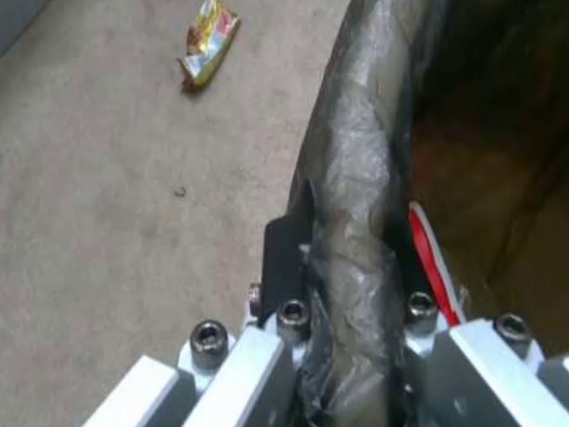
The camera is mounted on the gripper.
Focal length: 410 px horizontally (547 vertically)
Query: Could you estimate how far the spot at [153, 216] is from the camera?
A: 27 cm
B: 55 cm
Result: B: 55 cm
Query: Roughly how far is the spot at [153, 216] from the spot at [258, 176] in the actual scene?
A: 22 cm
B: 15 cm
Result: B: 15 cm
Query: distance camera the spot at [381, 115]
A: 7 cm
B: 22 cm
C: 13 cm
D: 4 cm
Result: C: 13 cm
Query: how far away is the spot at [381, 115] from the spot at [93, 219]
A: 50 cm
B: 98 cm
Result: A: 50 cm
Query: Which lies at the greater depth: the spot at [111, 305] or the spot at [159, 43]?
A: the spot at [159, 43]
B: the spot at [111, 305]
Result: A: the spot at [159, 43]
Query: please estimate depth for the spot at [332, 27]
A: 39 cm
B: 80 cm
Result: B: 80 cm
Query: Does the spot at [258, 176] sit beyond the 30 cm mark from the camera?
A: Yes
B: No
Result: A: Yes
